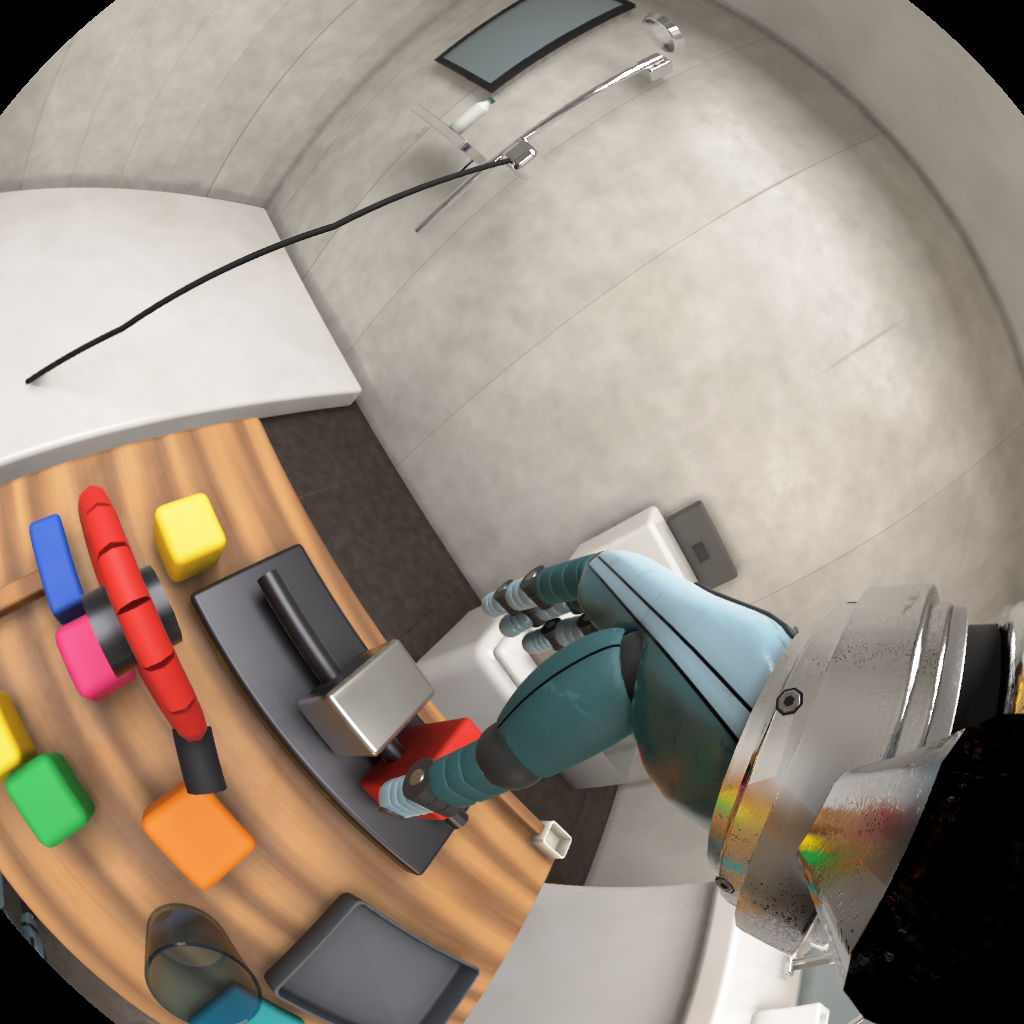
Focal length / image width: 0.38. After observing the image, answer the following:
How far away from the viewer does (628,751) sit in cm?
155.0

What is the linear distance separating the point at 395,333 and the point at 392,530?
0.83 meters

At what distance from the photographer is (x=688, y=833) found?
1.18 metres

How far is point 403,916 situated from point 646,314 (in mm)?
1439

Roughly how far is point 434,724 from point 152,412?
118.8 centimetres

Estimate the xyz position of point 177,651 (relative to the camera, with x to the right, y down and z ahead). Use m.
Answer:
(-0.251, 0.105, 0.204)

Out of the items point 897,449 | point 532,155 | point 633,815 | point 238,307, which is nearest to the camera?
point 532,155

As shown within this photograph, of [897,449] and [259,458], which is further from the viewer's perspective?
[897,449]

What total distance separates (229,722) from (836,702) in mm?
337

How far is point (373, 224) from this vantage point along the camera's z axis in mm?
1372

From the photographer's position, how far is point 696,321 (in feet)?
3.41

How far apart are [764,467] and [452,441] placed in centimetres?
115.7

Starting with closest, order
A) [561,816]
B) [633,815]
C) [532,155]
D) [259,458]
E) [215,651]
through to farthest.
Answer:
[215,651]
[259,458]
[532,155]
[561,816]
[633,815]

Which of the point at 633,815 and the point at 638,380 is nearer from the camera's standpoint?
the point at 638,380

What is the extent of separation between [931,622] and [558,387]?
1.35 m

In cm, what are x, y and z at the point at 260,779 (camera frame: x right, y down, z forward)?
(-19.0, 20.2, 20.3)

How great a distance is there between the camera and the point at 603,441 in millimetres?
1287

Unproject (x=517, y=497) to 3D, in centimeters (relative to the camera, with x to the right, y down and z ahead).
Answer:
(2.1, -5.5, 148.4)

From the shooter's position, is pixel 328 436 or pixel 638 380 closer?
pixel 638 380

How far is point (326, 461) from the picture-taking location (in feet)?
4.58

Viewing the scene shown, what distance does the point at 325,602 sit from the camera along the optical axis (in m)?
0.31

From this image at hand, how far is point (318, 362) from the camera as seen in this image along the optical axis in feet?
4.67

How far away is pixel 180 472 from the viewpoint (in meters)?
0.26
